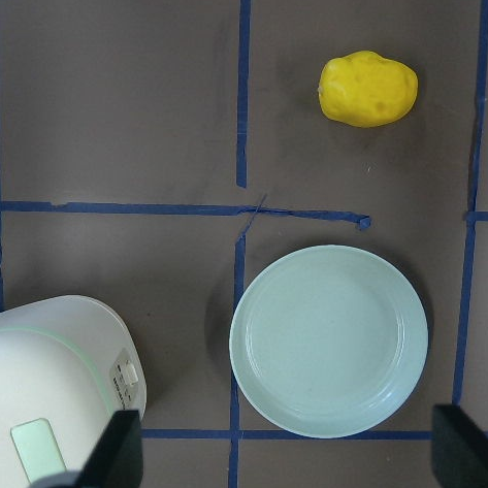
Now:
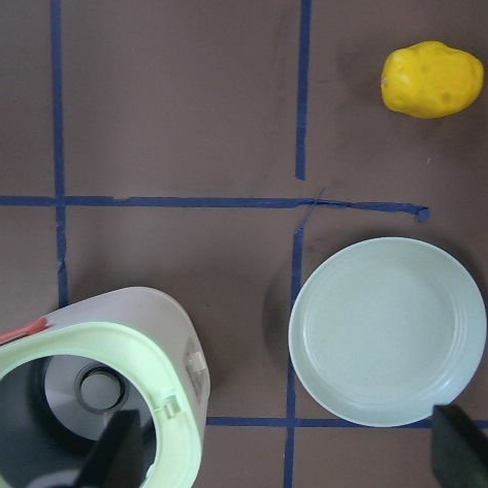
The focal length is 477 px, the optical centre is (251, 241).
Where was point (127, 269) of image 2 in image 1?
[65, 277]
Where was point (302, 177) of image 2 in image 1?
[244, 185]
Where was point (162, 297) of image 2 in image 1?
[98, 306]
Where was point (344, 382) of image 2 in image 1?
[286, 392]
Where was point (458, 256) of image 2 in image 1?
[400, 265]
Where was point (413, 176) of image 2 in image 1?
[354, 185]
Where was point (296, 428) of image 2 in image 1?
[240, 440]
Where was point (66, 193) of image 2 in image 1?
[2, 198]
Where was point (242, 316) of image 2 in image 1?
[184, 325]
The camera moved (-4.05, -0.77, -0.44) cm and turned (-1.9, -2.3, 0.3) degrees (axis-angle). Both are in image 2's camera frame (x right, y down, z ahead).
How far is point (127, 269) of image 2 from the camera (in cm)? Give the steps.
In image 1: (65, 277)
Lens distortion: small
Without the rotation = (65, 277) rotated by (1.9, 2.3, -0.3) degrees = (87, 262)
Parallax in x = 87 - 127 = -40 px
Pixels from centre = 87 - 251 = -164 px
Depth = (focal length · move right - pixels from centre · move ahead) / parallax = (477 · (-4.05) - (-164) · (-0.44)) / (-40) = (-1931.85 - 72.16) / (-40) = -2004.01 / (-40) = 50.1 cm
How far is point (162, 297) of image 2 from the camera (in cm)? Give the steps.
In image 1: (98, 306)
Lens distortion: small
Without the rotation = (98, 306) rotated by (1.9, 2.3, -0.3) degrees = (120, 290)
Parallax in x = 120 - 162 = -42 px
Pixels from centre = 120 - 251 = -131 px
Depth = (focal length · move right - pixels from centre · move ahead) / parallax = (477 · (-4.05) - (-131) · (-0.44)) / (-42) = (-1931.85 - 57.64) / (-42) = -1989.49 / (-42) = 47.4 cm
